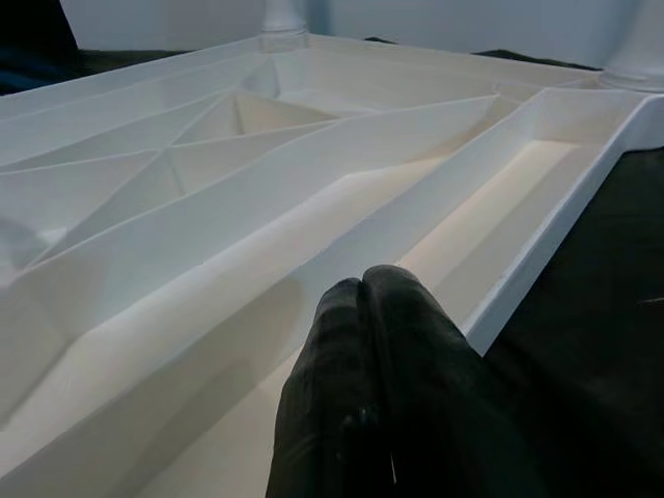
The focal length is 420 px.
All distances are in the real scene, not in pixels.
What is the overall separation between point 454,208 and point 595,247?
0.07m

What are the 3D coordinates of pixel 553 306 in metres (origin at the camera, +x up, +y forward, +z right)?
(-0.025, 0.169, 0.089)

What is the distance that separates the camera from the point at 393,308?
0.237ft

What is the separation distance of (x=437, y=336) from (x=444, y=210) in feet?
0.51

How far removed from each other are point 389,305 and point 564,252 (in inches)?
5.86

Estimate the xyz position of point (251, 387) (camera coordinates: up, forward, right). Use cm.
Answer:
(-4.8, 14.0, -2.7)

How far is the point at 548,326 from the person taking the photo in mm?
160

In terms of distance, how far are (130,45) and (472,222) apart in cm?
90.4

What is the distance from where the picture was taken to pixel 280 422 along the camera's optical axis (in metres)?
0.06

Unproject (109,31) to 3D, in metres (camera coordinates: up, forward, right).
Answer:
(0.433, 0.852, -0.454)

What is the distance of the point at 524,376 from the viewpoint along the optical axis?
0.14 metres

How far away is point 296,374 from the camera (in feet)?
0.22

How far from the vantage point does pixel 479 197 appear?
223mm

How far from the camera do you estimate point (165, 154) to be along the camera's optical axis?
19.5 centimetres

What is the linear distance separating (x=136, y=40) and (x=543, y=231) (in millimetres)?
930

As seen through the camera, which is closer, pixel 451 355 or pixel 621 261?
pixel 451 355

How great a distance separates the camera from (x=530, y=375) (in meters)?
0.14

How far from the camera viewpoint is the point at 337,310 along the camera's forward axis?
0.08 metres

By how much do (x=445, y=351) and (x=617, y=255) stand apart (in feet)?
0.59

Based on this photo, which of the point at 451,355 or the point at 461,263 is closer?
the point at 451,355
